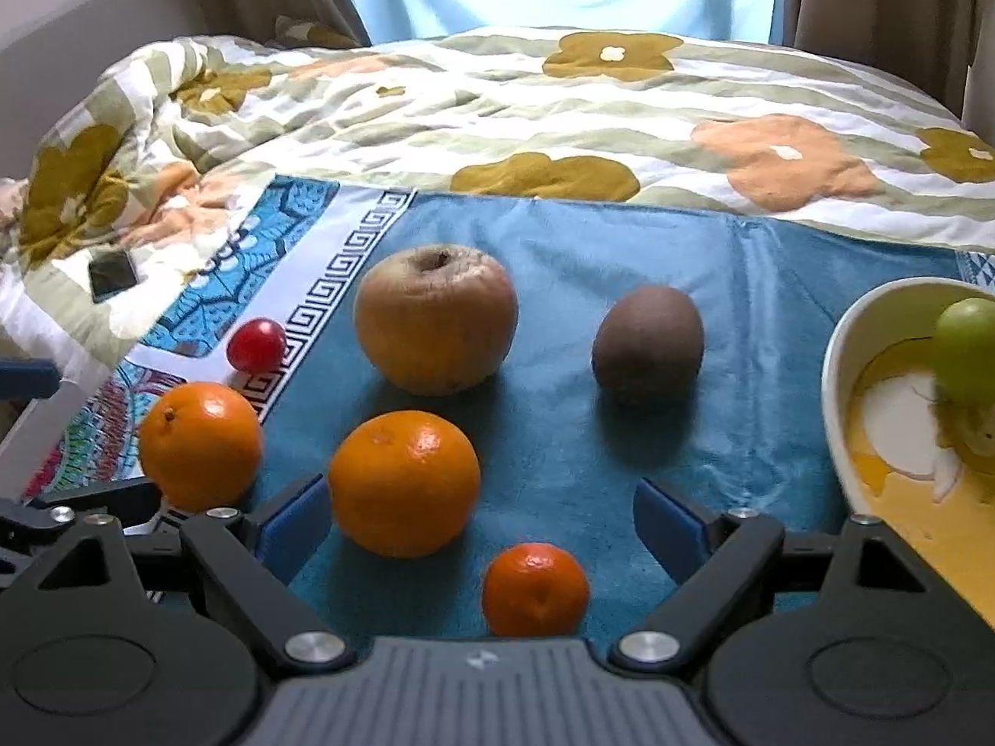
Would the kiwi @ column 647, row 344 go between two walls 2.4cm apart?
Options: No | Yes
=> No
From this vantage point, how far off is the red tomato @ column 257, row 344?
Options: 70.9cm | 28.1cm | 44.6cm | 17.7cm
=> 28.1cm
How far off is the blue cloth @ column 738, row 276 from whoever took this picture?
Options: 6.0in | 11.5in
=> 11.5in
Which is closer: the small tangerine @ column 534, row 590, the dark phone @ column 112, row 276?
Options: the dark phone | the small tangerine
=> the small tangerine
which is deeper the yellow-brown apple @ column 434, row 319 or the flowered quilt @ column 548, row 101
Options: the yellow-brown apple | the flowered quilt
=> the flowered quilt
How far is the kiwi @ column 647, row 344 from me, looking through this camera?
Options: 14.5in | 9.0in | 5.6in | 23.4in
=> 9.0in
